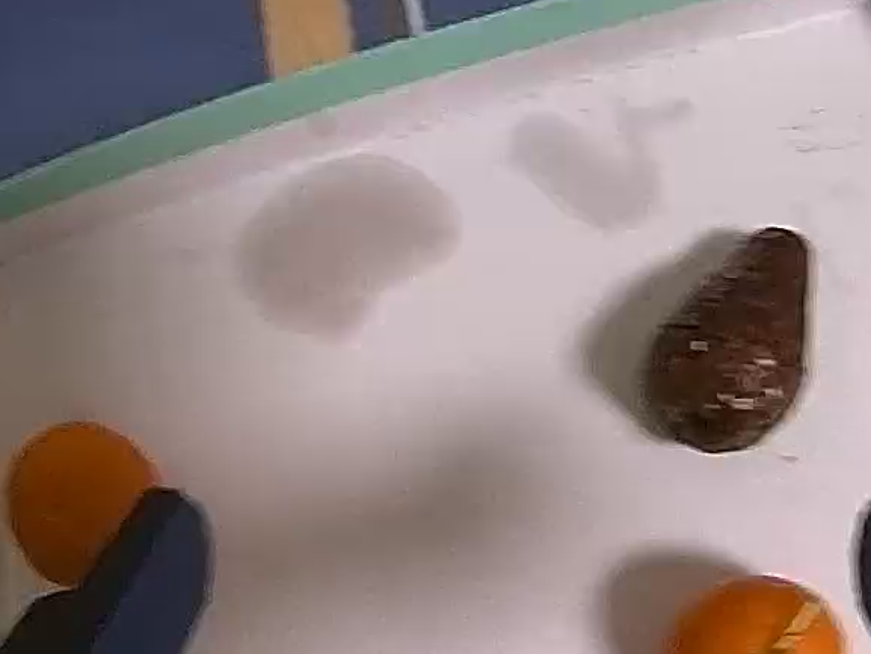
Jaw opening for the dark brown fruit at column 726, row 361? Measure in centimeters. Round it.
3 cm, roughly.

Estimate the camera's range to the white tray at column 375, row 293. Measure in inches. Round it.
9 in or so.

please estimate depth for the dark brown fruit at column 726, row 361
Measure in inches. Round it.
Depth: 7 in.

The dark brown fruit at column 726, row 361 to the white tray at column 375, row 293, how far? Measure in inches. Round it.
Best guess: 4 in.

